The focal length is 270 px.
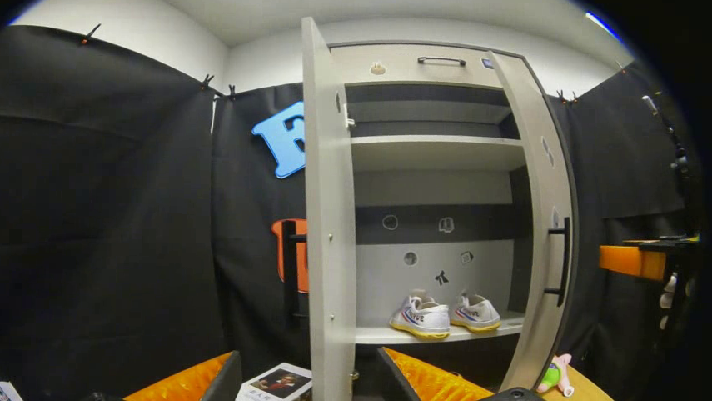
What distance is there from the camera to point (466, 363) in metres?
0.562

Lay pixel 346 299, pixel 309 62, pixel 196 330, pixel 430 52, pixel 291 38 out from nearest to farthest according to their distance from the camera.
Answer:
pixel 309 62, pixel 346 299, pixel 430 52, pixel 196 330, pixel 291 38

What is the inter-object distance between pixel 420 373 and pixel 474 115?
751 millimetres

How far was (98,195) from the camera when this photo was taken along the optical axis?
1.547 ft

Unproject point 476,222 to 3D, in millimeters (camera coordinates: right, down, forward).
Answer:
(343, 57, 698)

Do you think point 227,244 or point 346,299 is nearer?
point 346,299

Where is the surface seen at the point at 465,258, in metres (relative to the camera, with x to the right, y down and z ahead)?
(0.313, 0.169, 0.687)

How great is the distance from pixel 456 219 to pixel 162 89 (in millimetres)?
1089

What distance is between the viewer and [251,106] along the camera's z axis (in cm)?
103.4

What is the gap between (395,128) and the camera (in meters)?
0.740

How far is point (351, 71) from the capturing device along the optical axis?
530 millimetres

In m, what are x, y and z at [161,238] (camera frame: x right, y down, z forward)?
(-0.605, 0.113, 0.667)

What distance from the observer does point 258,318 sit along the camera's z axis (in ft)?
2.910

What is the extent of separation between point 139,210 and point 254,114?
64.9 centimetres

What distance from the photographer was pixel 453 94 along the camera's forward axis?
0.568 metres

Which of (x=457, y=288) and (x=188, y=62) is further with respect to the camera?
(x=188, y=62)

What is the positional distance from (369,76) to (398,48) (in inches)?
5.17

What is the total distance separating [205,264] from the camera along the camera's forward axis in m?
0.823

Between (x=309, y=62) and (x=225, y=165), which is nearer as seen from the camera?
(x=309, y=62)

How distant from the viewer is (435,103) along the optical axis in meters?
0.620

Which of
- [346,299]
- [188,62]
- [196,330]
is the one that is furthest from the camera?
[188,62]

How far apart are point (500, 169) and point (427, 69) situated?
37.7cm

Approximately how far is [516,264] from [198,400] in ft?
2.592
